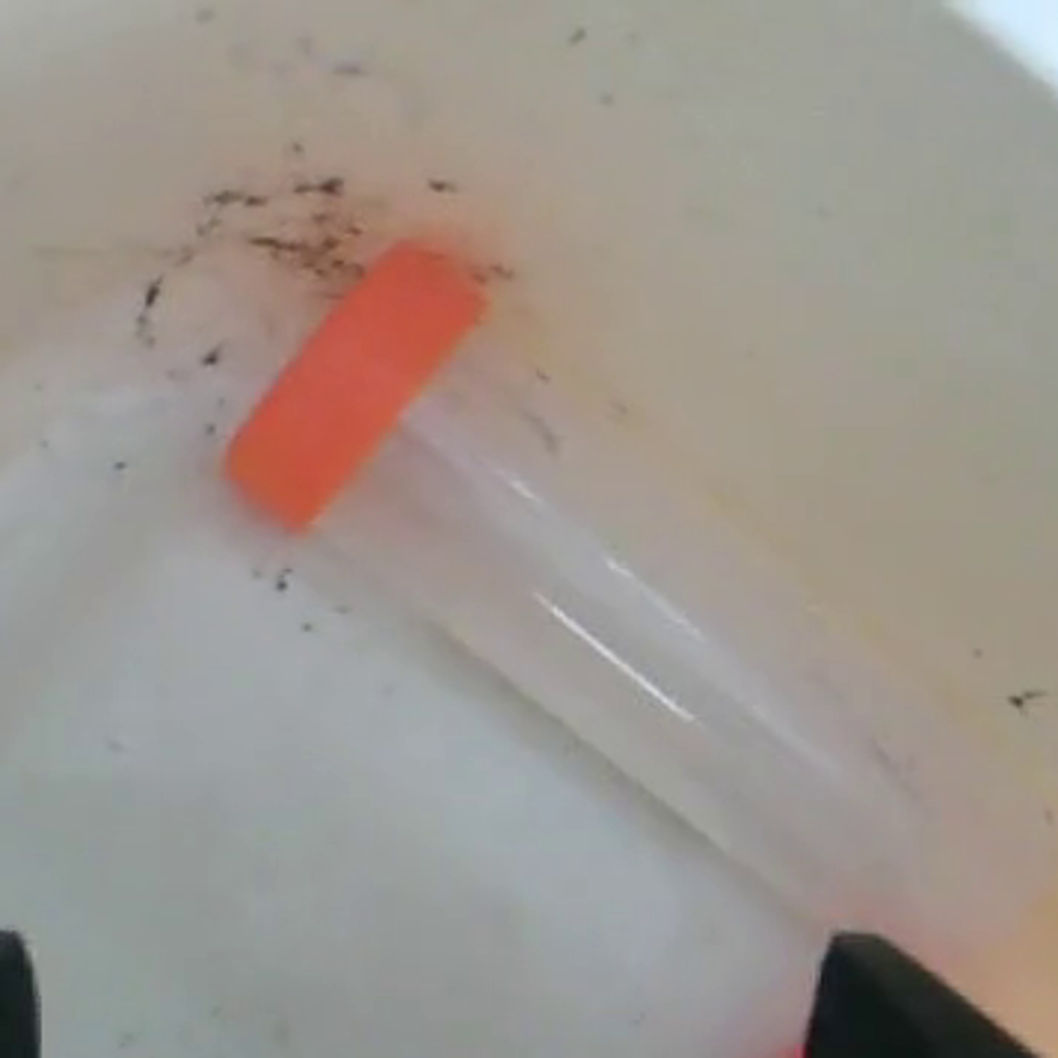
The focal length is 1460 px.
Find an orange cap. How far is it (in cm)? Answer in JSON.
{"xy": [395, 327], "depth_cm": 16.9}
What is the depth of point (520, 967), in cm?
17.3
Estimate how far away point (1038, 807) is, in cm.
17.5
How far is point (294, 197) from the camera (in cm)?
16.2
